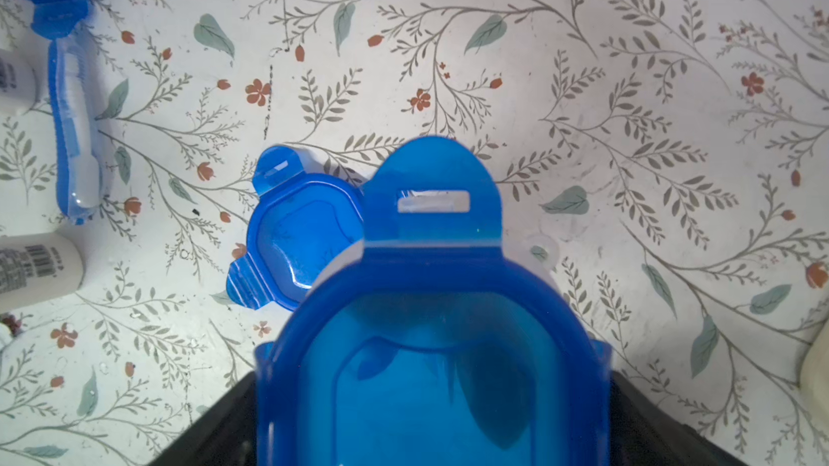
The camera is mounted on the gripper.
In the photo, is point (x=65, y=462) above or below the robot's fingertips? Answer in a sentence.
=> In the photo, point (x=65, y=462) is below the robot's fingertips.
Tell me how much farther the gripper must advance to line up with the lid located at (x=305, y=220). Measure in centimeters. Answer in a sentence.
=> The fingertips would draw level with the lid located at (x=305, y=220) after a forward move of 13.1 centimeters.
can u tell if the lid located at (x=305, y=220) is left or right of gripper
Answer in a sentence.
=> The lid located at (x=305, y=220) is positioned to the gripper's left.
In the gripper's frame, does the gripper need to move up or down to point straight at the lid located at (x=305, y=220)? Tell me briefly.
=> The gripper should go down.
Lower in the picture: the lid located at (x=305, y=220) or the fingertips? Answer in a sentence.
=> In the picture, the fingertips appear lower than the lid located at (x=305, y=220).
